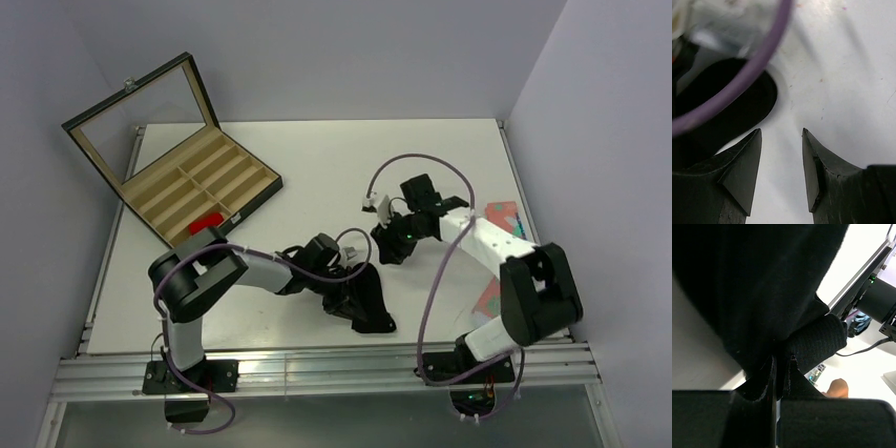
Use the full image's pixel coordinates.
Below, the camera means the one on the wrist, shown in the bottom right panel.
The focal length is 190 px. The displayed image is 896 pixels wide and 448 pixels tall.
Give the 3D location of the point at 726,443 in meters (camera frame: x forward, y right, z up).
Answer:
(0.034, -0.010, -0.019)

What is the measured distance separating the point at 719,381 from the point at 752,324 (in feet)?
0.156

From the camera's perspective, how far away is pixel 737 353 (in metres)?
0.106

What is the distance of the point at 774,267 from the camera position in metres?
0.079

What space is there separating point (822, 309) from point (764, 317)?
0.068m

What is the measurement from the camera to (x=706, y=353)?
0.295ft

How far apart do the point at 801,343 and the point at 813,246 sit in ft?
0.244

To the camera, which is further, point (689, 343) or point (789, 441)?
point (689, 343)

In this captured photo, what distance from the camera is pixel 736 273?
0.222 feet

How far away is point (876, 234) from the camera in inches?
8.93

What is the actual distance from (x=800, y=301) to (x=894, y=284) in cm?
61.4

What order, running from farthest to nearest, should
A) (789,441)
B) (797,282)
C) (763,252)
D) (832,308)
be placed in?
(832,308), (797,282), (763,252), (789,441)

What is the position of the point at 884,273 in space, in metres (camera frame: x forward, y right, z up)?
(0.592, 0.325, 0.203)

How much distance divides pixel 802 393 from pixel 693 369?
0.170 feet

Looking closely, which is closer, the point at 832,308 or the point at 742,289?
the point at 742,289

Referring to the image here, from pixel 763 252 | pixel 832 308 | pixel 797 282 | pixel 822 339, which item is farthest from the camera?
pixel 832 308

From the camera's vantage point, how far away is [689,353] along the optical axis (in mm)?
81

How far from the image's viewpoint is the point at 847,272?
0.220 meters

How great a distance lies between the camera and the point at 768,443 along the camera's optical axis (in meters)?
0.075

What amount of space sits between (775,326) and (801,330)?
36mm

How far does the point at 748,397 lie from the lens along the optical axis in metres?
0.070

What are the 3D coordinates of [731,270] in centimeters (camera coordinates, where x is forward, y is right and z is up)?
(6.5, -1.8, 2.2)

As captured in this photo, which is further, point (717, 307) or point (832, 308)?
point (832, 308)
